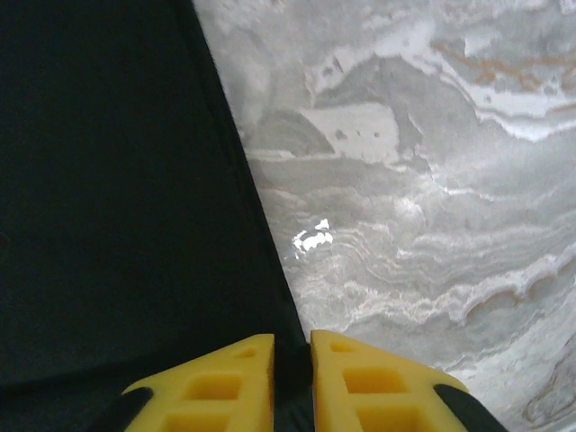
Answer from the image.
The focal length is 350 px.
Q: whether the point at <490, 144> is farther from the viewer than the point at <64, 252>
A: Yes
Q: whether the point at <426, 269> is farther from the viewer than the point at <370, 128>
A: Yes
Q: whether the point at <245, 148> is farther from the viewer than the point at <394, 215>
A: No
